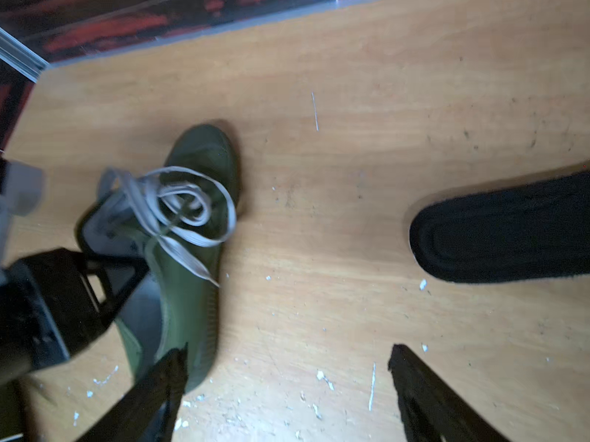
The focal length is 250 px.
[request] How far is the point at x=317, y=112 from me, looking through this camera, in meters? Tell me briefly.
[reply] The point at x=317, y=112 is at a depth of 0.284 m.
[request] Based on this photo, what's the distance between the boards at x=322, y=376 and the olive-green shoe at x=192, y=291, in meters? Use a full sentence.
[reply] The boards at x=322, y=376 and the olive-green shoe at x=192, y=291 are 0.130 m apart.
[request] Tell which is farther away: the point at x=503, y=151 or the point at x=538, y=344. Use a full sentence.
[reply] Of the two, the point at x=503, y=151 and the point at x=538, y=344, the farther is the point at x=503, y=151.
[request] What depth does the camera see the olive-green shoe at x=192, y=291 at, in meters? Use a full sentence.
[reply] The olive-green shoe at x=192, y=291 appears at a camera distance of 0.210 m.
[request] Figure out the depth difference between the point at x=451, y=27 and the closer boards at x=322, y=376
(Unit: meters) Use a full sentence.
[reply] Depth-wise, the point at x=451, y=27 exceeds the boards at x=322, y=376 by 0.059 m.
[request] The point at x=242, y=244 or the point at x=485, y=282, which one's closer? Use a full sentence.
[reply] Checking the point at x=485, y=282 against the point at x=242, y=244, the one with less depth is the point at x=485, y=282.
[request] The point at x=532, y=163 is how far from the camera, in meters? Use a full sentence.
[reply] The z-distance from the camera to the point at x=532, y=163 is 0.214 m.
